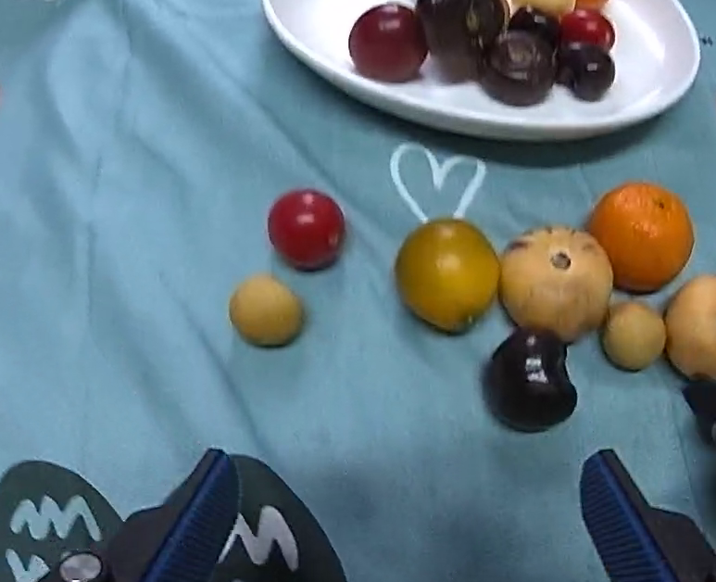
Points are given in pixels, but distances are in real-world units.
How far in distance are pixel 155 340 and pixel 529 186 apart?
0.17 metres

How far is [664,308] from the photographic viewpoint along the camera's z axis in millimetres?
218

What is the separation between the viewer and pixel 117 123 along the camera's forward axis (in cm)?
26.6

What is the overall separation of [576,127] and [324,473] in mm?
170

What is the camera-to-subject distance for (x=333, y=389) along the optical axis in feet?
0.67

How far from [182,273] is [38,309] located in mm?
67

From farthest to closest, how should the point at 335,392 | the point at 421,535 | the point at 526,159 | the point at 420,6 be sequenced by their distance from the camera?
the point at 526,159 → the point at 420,6 → the point at 335,392 → the point at 421,535

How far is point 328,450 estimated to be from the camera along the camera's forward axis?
0.19 meters

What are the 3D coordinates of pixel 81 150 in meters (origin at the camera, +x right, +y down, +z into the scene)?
(-0.139, -0.070, 0.256)

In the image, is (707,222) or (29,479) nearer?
(29,479)

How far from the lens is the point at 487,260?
199 millimetres

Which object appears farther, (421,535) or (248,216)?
(248,216)

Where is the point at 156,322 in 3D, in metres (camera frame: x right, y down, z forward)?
(-0.079, 0.012, 0.212)

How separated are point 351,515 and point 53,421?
118 millimetres

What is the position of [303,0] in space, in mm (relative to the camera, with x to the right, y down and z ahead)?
(-34, -167, 298)

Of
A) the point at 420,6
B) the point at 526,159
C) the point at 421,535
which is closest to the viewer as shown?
the point at 421,535

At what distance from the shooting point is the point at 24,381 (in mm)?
200

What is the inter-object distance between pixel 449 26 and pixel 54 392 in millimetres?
227

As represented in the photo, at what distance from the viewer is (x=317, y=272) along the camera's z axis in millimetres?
227

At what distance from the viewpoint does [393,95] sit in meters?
0.23

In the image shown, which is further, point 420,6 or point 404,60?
point 404,60

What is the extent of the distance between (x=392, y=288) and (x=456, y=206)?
0.156 feet

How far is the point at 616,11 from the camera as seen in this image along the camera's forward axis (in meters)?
0.31
